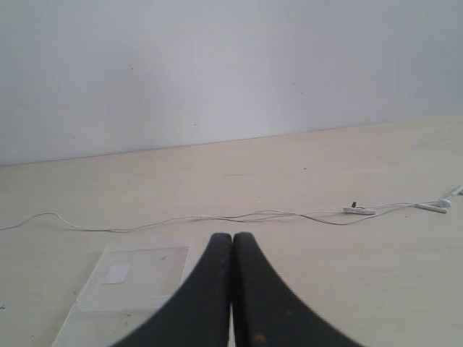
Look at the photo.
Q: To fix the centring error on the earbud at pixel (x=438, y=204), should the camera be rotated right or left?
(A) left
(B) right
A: B
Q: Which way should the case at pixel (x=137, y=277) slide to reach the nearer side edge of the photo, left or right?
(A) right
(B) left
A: B
